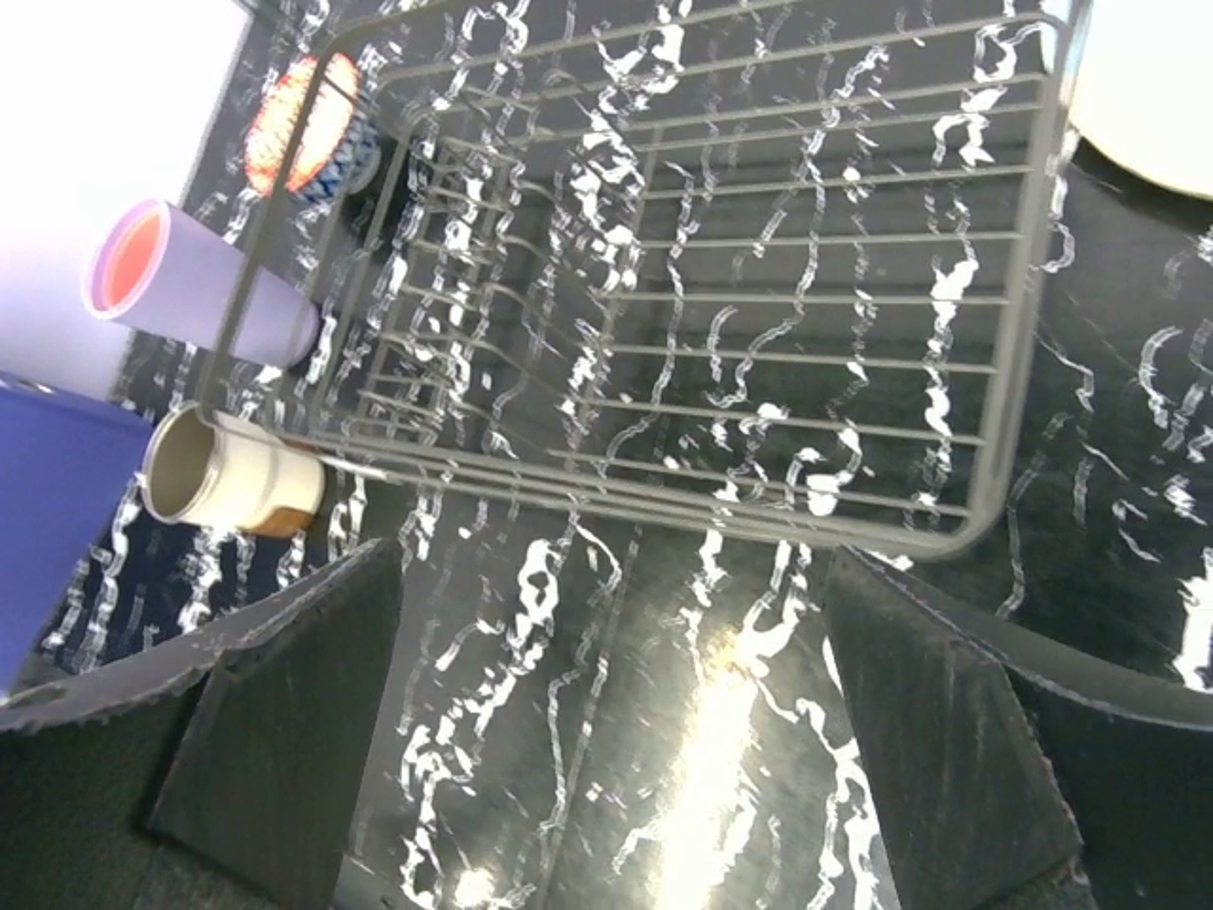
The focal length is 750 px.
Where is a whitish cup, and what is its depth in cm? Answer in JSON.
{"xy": [224, 474], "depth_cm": 44.6}
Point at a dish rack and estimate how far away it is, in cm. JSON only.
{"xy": [706, 275], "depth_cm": 40.3}
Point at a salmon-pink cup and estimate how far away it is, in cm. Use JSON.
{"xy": [162, 275], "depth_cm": 45.2}
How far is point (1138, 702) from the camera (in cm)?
6.9
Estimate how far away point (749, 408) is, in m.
0.37
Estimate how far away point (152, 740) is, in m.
0.07
